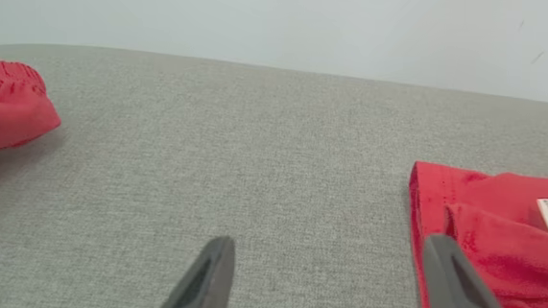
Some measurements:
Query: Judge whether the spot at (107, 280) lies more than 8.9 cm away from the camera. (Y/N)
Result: Y
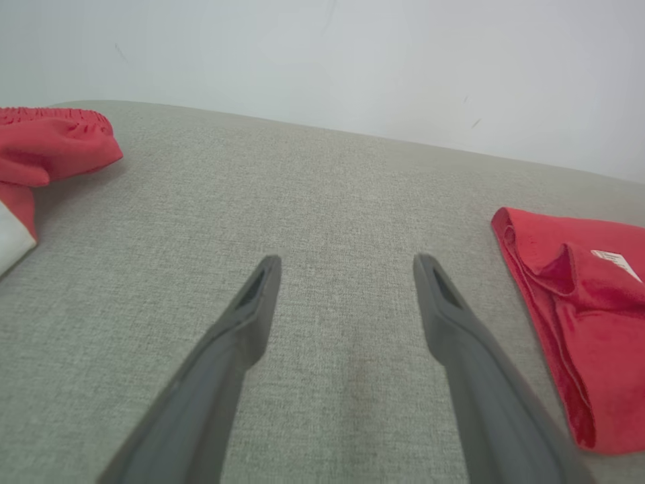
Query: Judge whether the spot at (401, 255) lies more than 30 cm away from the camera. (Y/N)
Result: N
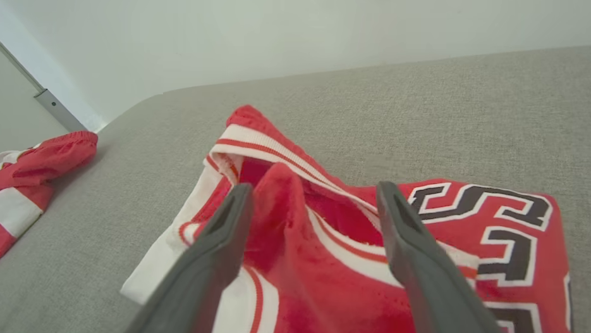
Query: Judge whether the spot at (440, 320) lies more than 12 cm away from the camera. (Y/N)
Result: N
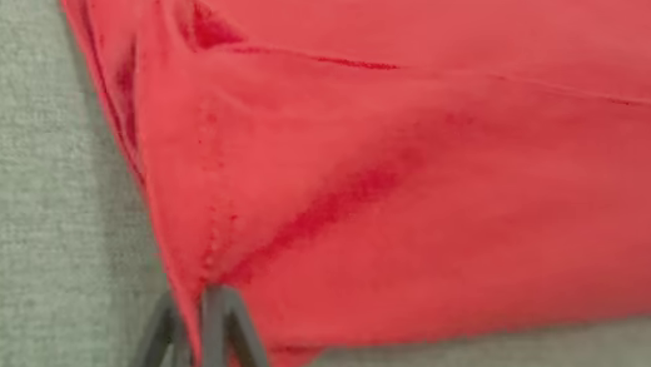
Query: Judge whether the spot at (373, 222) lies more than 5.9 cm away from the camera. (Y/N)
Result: Y
